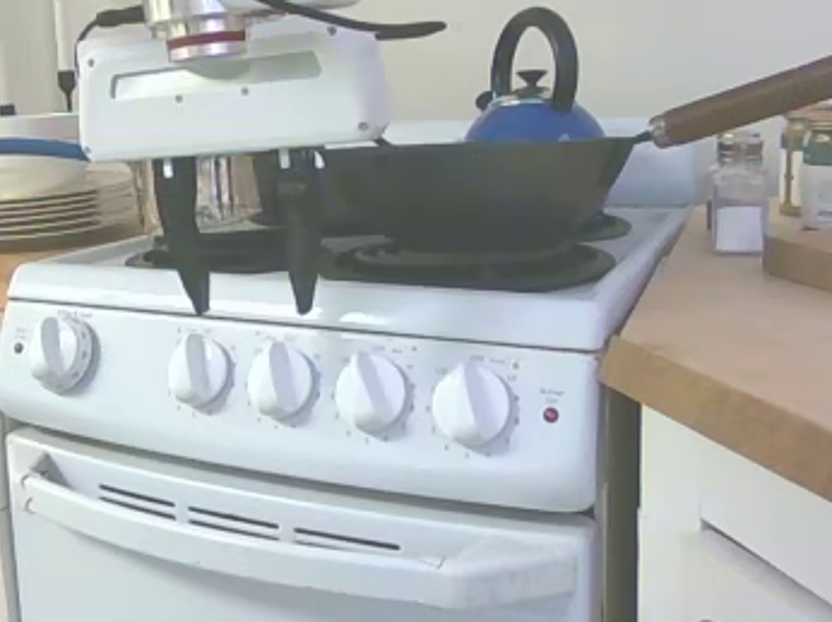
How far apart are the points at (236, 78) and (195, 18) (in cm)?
4.5
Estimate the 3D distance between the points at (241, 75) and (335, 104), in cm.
6.2
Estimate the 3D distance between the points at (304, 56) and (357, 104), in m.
0.04
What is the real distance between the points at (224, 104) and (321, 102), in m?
0.06
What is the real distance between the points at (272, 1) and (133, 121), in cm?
12.5
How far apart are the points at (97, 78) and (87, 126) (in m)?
0.03
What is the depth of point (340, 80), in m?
0.53
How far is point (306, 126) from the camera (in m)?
0.54
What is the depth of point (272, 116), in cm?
55.2
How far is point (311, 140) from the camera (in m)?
0.55
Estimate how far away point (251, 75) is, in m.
0.56
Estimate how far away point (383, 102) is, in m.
0.55
